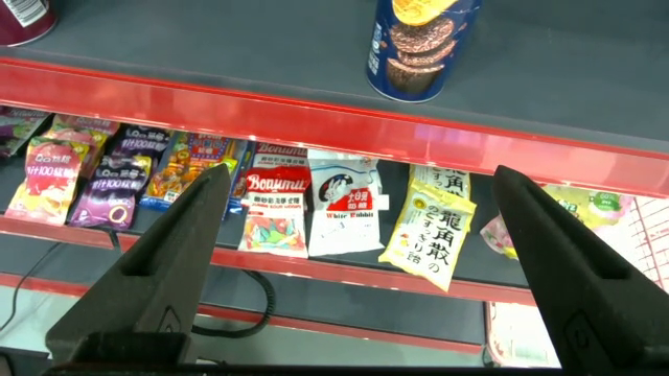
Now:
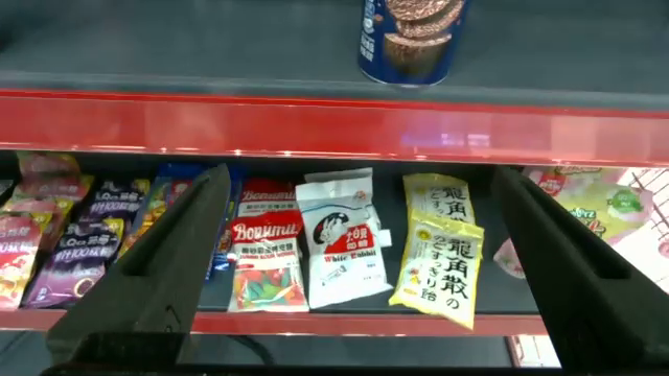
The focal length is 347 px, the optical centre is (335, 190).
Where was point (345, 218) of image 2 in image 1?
[349, 180]
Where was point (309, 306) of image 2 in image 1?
[309, 254]
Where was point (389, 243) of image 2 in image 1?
[386, 208]
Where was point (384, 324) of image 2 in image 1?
[372, 277]
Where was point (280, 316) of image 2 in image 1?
[282, 259]
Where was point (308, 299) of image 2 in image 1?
[308, 247]
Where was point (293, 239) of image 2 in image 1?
[300, 194]
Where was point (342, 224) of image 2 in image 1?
[346, 185]
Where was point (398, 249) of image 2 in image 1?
[394, 213]
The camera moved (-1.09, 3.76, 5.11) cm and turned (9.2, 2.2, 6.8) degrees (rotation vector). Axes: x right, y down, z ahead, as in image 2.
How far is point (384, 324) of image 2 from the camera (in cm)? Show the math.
In image 1: (372, 277)
Lens distortion: small
Without the rotation = (372, 277) rotated by (-9.2, -2.2, -6.8) degrees = (374, 334)
Parallax in x = 374 - 384 = -10 px
Pixels from centre = 374 - 335 = 39 px
Depth = (focal length * move right - pixels from centre * move ahead) / parallax = (347 * (-1.09) - 39 * 5.11) / (-10) = (-378.23 - 199.29) / (-10) = -577.52 / (-10) = 57.8 cm
